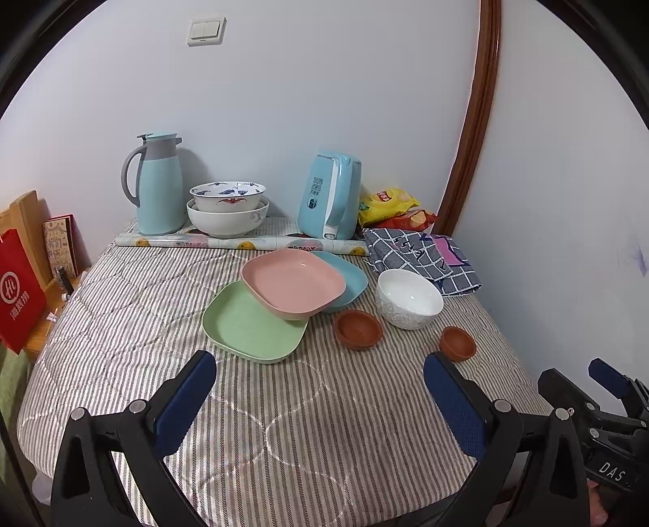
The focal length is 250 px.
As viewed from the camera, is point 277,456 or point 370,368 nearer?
point 277,456

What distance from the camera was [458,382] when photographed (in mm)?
81

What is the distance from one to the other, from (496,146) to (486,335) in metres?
0.556

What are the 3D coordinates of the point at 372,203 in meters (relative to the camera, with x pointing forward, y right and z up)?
(0.646, 0.141, 0.213)

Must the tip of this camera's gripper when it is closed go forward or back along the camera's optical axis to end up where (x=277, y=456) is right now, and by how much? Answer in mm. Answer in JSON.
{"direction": "forward", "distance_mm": 89}

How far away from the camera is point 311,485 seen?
0.650 ft

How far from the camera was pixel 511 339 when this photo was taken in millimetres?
524

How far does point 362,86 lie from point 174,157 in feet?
1.673

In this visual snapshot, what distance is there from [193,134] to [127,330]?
501 mm

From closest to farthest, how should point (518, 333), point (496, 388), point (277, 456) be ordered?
point (277, 456) → point (496, 388) → point (518, 333)

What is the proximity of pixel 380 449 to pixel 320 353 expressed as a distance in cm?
15.9

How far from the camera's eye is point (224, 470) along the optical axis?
0.192 meters

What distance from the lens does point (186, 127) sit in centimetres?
48.5

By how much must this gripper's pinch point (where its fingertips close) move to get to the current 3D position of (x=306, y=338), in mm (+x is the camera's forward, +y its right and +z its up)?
(232, -20, -49)

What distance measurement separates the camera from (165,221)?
19.55 inches

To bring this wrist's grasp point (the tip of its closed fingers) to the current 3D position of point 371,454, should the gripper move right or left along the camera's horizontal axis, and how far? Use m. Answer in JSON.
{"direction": "right", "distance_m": 0.060}

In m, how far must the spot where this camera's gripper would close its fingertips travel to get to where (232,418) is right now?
0.196

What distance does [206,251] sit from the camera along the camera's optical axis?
49.0 centimetres

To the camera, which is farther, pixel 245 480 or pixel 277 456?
pixel 277 456

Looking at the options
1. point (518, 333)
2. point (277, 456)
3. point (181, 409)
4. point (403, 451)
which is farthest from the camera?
point (518, 333)

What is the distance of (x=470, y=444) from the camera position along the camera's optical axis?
61mm

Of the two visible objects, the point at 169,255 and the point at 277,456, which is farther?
the point at 169,255

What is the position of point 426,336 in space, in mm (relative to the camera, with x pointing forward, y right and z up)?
(408, 187, -97)

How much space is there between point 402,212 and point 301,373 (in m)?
0.503

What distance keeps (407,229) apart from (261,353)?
18.52 inches

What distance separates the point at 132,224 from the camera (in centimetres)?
53.0

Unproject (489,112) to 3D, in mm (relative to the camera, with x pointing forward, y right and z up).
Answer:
(510, 531, 533)
